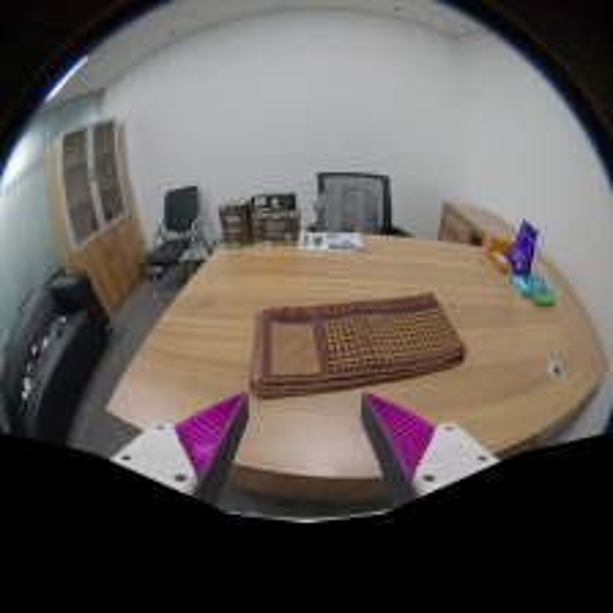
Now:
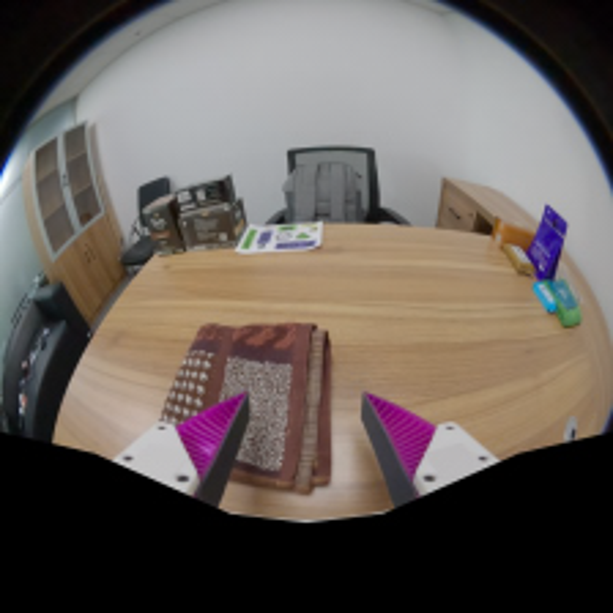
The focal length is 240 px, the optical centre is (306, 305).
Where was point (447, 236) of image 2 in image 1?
[447, 246]
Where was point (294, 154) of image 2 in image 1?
[323, 177]
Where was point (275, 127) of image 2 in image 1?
[300, 150]
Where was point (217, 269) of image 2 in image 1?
[288, 258]
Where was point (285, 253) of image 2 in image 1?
[337, 252]
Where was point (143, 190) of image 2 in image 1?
[171, 195]
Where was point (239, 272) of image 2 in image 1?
[307, 261]
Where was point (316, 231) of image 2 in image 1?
[354, 238]
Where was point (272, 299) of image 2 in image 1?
[338, 277]
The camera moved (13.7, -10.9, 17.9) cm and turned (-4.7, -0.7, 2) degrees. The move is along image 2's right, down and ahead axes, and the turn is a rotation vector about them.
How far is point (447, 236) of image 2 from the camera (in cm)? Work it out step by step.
Match in image 1: (447, 246)
Lens distortion: too large to triangulate
Estimated depth ≈ 51.9 cm
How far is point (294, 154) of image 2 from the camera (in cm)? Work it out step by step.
Match in image 1: (323, 177)
Lens distortion: too large to triangulate
Estimated depth ≈ 95.2 cm
